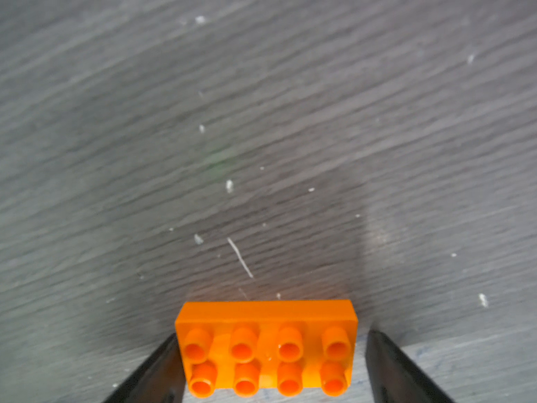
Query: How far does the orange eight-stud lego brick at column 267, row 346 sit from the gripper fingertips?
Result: 1.7 centimeters
